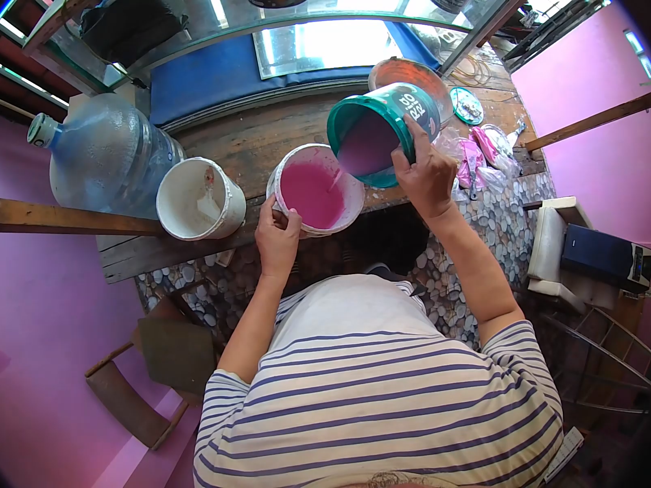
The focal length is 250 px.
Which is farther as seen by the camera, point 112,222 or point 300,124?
point 300,124

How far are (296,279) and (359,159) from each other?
0.988m

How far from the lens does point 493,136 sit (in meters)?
0.734

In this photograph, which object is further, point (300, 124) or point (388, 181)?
point (300, 124)

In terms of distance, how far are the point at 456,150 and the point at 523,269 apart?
1592 mm

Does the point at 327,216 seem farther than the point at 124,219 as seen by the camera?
Yes

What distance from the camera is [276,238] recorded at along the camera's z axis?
404 millimetres

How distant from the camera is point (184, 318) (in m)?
0.829

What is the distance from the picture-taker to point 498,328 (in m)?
0.321

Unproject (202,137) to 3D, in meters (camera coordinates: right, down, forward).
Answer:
(-0.365, -0.322, 0.636)

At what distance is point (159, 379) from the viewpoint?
90.5 cm

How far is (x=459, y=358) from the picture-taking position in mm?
220

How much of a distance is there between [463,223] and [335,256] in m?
1.029

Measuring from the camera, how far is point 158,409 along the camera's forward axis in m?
0.771

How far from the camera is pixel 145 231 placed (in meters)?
0.504

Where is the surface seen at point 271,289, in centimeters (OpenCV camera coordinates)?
(-8.9, 7.5, 40.3)

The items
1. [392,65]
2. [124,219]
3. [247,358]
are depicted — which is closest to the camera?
[247,358]

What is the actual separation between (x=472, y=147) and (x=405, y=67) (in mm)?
356

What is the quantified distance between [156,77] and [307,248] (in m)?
1.118

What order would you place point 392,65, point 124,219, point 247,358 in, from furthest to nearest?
point 392,65 → point 124,219 → point 247,358

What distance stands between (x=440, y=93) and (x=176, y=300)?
1.217m

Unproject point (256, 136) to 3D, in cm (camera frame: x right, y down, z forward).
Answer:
(-19.5, -30.9, 65.5)

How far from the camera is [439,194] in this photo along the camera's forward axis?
12.88 inches
